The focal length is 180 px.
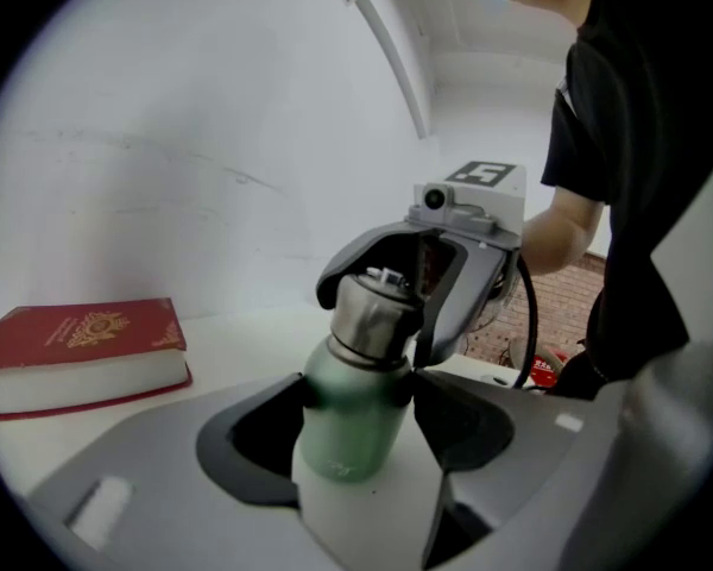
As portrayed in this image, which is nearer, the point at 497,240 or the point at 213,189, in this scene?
the point at 497,240

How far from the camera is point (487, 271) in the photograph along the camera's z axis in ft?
0.284

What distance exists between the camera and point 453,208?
0.126 metres

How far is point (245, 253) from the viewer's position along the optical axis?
33.7 cm

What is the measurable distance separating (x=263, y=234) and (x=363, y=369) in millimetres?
378

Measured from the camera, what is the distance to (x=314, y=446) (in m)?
0.099

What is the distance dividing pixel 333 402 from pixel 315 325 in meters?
0.299

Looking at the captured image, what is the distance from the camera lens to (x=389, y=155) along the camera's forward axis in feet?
2.669

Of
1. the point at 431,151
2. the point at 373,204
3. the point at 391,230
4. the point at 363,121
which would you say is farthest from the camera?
the point at 431,151

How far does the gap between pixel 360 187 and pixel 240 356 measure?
68.2cm

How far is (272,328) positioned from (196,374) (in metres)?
0.170

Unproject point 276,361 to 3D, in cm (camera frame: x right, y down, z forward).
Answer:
(-11.5, 10.8, 23.1)

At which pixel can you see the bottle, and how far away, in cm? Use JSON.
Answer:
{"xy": [347, 427], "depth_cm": 9.1}

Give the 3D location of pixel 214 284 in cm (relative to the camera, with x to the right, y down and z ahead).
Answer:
(-27.4, -0.2, 29.1)

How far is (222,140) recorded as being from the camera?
0.226 metres

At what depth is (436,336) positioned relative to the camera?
0.215 ft

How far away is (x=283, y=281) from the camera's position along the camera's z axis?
44.3cm

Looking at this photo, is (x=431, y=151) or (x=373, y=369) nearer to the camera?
(x=373, y=369)
